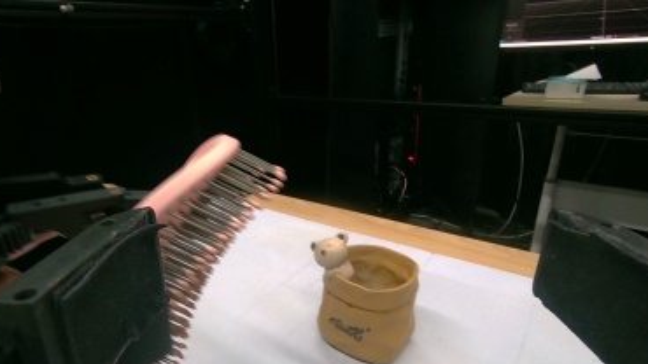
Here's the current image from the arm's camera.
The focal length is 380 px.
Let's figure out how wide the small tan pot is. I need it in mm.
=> About 74 mm
